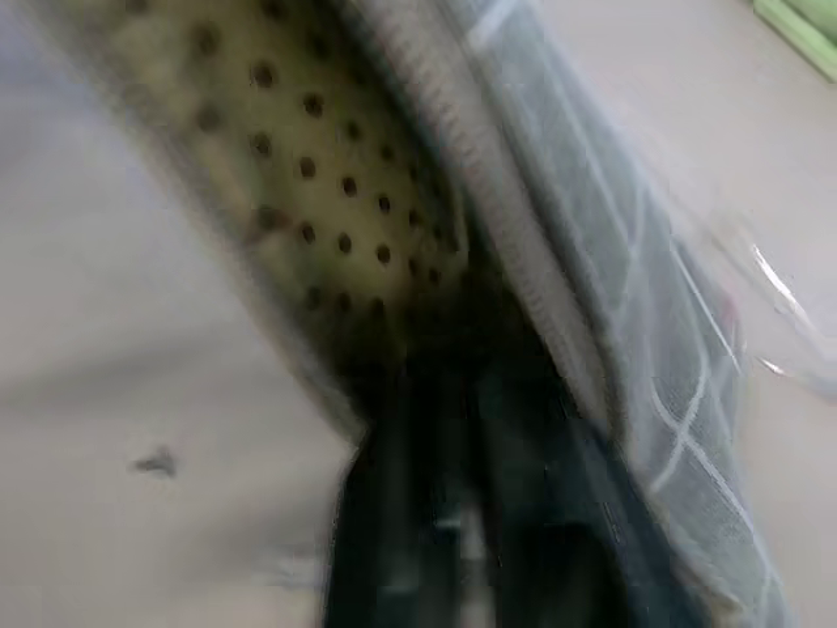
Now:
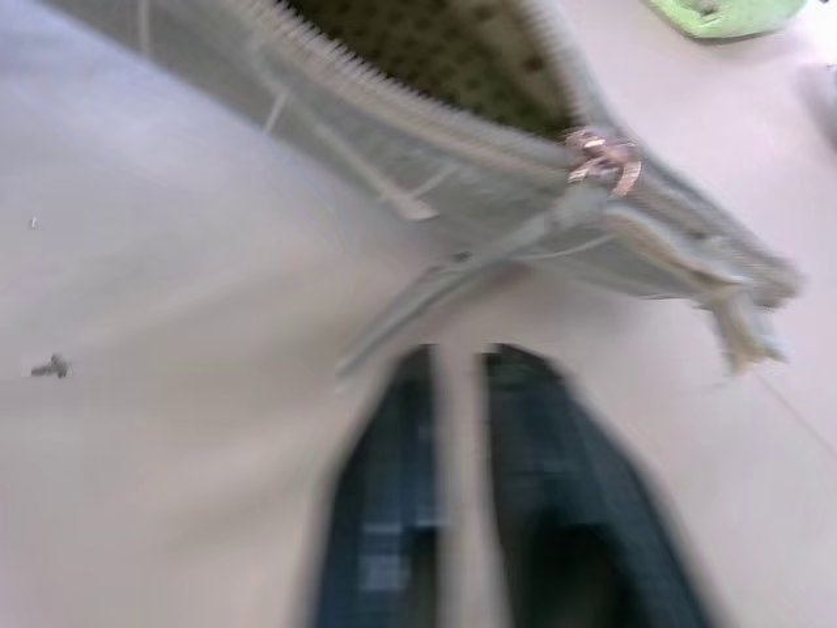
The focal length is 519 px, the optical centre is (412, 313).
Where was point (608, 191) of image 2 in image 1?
moved
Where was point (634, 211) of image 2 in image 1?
moved
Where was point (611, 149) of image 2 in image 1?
moved
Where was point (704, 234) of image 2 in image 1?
moved
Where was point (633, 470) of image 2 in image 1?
on the gripper
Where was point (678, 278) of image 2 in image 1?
moved
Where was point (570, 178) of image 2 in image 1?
moved
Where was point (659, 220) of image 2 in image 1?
moved
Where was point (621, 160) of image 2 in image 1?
moved
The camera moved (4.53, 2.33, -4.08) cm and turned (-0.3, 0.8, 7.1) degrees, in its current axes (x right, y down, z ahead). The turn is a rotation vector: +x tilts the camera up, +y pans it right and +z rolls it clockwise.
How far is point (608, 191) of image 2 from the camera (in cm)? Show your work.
Match in image 1: it moved, so can't triangulate
Estimated depth ~ 8.5 cm
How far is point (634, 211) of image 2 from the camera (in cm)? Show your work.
Match in image 1: it moved, so can't triangulate
Estimated depth ~ 8.8 cm
